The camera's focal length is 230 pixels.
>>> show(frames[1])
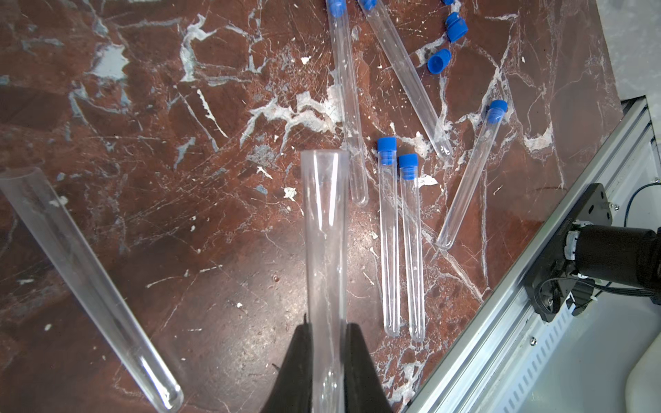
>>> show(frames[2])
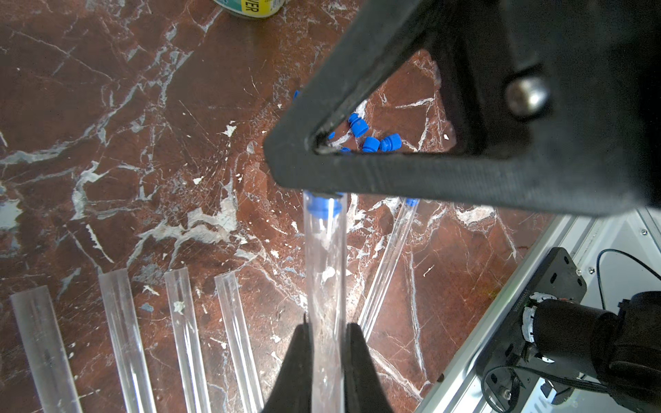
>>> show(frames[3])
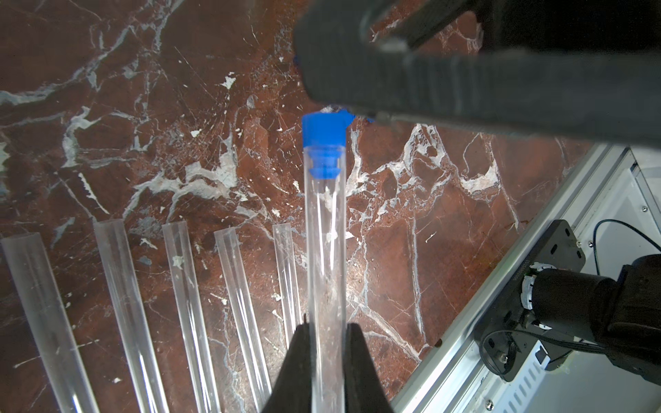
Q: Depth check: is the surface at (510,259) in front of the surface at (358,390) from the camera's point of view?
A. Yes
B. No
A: B
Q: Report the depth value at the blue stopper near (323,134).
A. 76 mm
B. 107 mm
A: A
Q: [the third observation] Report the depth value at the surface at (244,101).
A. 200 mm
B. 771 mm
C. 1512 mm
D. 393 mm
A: A
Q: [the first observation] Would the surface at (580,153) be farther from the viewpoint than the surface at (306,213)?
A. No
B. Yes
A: B
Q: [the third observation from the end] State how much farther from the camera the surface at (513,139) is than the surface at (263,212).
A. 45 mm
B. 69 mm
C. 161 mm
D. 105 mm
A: D
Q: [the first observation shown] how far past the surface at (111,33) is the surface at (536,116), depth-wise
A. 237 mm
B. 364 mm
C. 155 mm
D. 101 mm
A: C
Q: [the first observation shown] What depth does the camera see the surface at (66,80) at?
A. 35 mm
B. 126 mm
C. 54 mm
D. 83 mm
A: B
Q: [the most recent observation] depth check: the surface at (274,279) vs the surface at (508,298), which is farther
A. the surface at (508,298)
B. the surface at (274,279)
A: A
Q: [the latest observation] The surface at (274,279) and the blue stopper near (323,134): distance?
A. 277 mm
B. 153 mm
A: B
